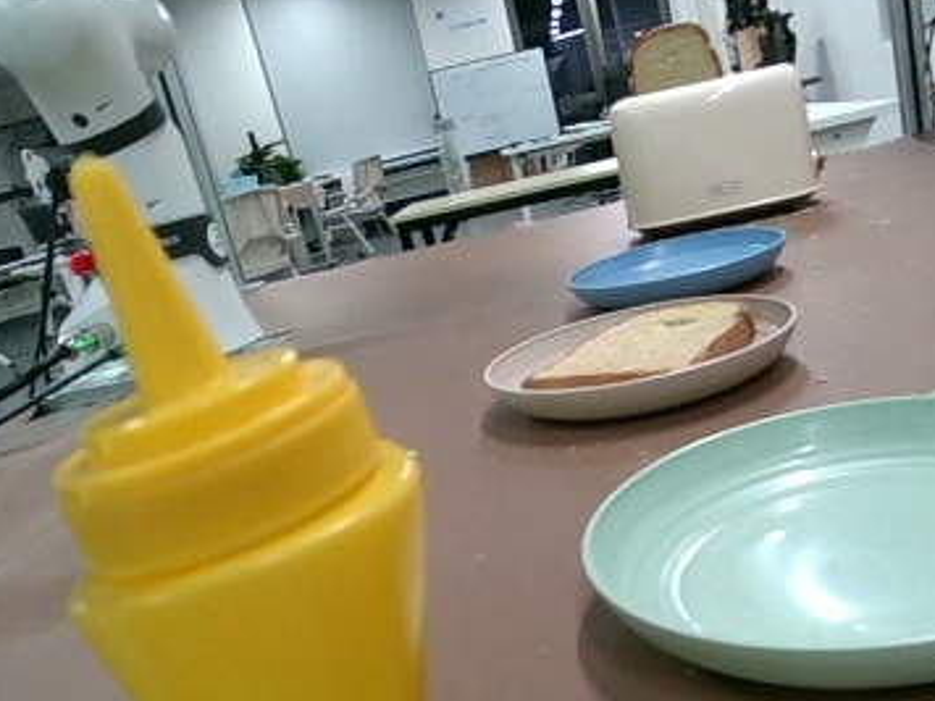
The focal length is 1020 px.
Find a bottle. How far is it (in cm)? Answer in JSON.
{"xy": [245, 521], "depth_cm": 8.6}
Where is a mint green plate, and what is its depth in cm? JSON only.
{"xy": [910, 539], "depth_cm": 35.8}
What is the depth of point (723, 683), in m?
0.31
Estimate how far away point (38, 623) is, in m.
0.47
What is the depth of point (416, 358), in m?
0.87
